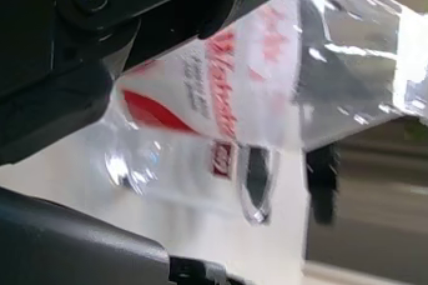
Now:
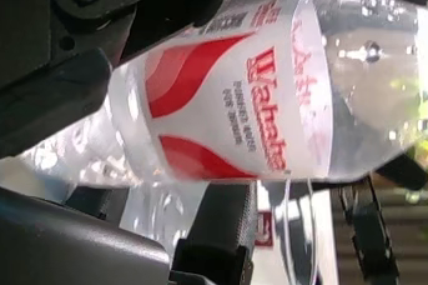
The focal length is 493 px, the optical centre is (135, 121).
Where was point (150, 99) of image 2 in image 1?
hidden
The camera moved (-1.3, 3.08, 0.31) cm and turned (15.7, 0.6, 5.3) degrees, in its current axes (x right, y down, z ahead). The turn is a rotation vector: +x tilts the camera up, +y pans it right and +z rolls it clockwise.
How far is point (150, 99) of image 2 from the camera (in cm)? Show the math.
In image 1: hidden, so can't triangulate
Estimated depth ≈ 15.7 cm
